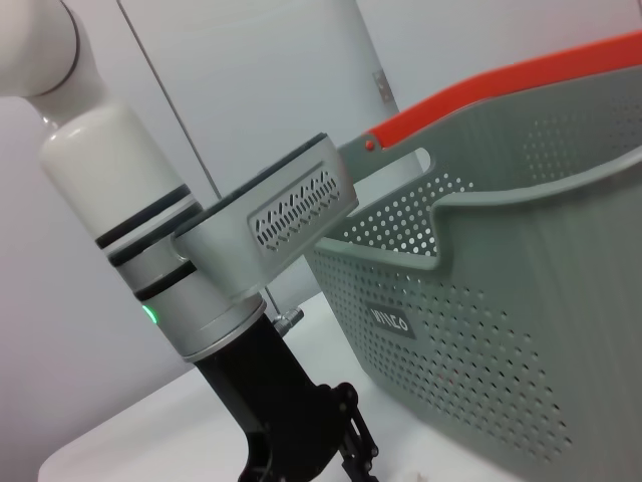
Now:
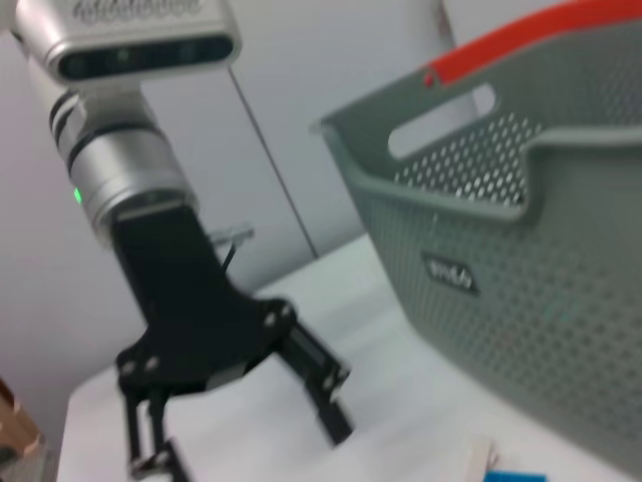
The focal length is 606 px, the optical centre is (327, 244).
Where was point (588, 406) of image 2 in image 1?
[512, 431]
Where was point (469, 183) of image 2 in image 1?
[413, 237]
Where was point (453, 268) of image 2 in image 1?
[393, 316]
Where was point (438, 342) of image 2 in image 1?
[389, 385]
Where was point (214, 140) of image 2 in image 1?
hidden
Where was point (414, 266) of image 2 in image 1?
[361, 315]
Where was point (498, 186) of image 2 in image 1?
hidden
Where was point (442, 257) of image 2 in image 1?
[383, 306]
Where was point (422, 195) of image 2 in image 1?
[364, 251]
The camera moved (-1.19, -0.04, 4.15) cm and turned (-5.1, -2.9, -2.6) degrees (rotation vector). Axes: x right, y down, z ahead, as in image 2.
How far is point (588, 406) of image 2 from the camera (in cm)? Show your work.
In image 1: (512, 431)
Lens distortion: small
Corrected for the turn = (512, 431) rotated by (5.1, 2.9, 2.6) degrees = (534, 385)
Shift in x = 534 - 588 = -54 px
Pixels from centre = 534 - 327 = 207 px
Depth = (focal length · move right - pixels from centre · move ahead) / shift = (606 · (-1.19) - 207 · 4.15) / (-54) = (-721.14 - 859.05) / (-54) = -1580.19 / (-54) = 29.3 cm
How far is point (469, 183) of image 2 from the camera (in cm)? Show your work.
In image 1: (413, 237)
Lens distortion: small
Corrected for the turn = (413, 237) rotated by (5.1, 2.9, 2.6) degrees = (447, 187)
Shift in x = 447 - 469 = -22 px
Pixels from centre = 447 - 327 = 120 px
Depth = (focal length · move right - pixels from centre · move ahead) / shift = (606 · (-1.19) - 120 · 4.15) / (-22) = (-721.14 - 498) / (-22) = -1219.14 / (-22) = 55.4 cm
